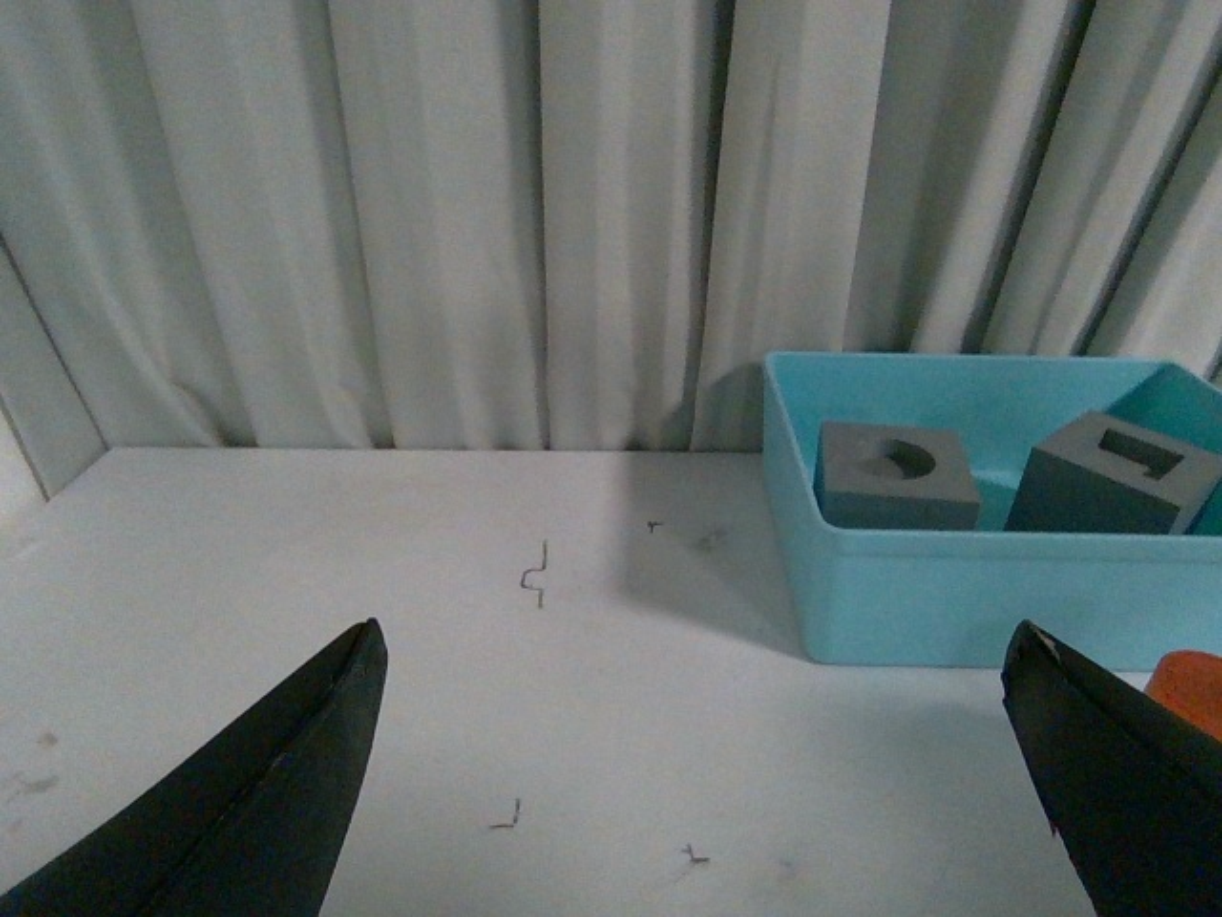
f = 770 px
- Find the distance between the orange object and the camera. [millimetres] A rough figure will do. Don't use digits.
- Three hundred thirty-one millimetres.
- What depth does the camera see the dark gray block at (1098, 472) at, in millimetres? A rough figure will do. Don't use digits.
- Four hundred seventy-three millimetres.
